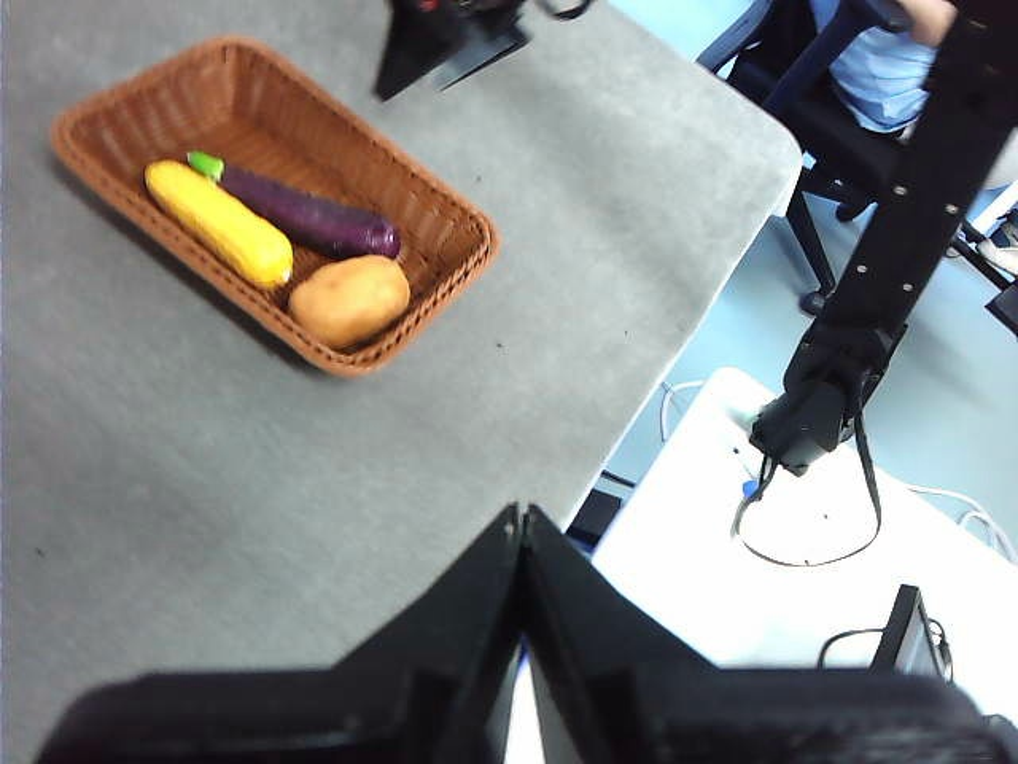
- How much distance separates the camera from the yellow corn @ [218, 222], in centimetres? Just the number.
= 53
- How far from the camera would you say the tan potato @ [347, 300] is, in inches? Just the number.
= 21
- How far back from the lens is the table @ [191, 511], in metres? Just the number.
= 0.47
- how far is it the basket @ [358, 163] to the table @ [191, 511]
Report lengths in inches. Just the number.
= 12
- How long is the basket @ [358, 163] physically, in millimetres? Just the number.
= 284
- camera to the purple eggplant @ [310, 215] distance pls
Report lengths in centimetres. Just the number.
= 58
